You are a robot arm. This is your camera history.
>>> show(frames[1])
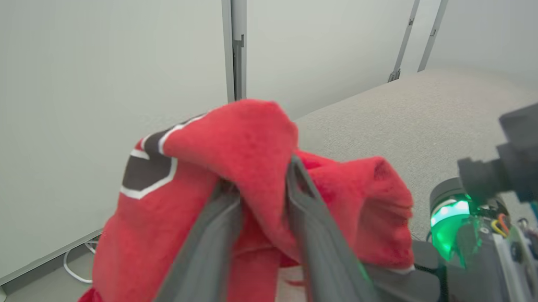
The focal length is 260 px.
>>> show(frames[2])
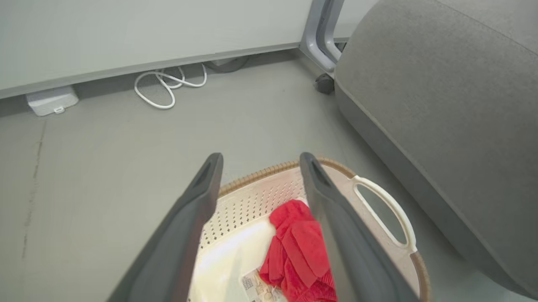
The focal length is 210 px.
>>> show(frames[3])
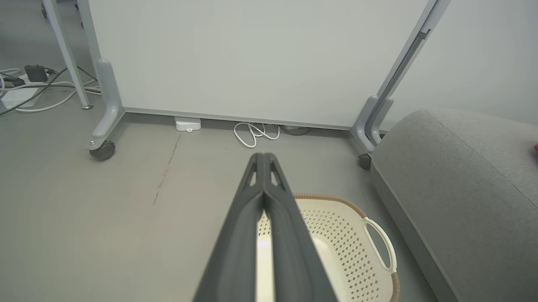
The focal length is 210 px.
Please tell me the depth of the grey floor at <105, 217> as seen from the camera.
49.3 centimeters.
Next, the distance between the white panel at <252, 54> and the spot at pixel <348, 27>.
31.3 centimeters.
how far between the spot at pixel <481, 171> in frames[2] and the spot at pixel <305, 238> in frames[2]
27.0 centimeters.
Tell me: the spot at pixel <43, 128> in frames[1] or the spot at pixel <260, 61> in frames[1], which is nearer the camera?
The spot at pixel <43, 128> in frames[1].
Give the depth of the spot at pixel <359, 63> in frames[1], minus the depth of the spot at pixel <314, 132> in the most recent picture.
21.4 centimeters.
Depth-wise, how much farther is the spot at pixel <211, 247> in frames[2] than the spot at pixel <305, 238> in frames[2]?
5.2 centimeters.
